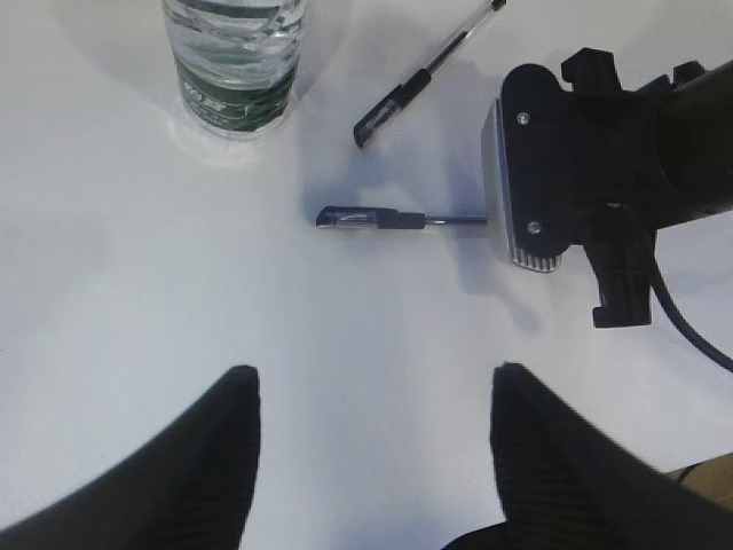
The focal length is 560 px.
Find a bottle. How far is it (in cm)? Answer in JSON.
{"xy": [235, 63], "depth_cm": 24.2}
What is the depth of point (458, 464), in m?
0.343
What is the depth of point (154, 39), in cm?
33.3
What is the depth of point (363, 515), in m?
0.325
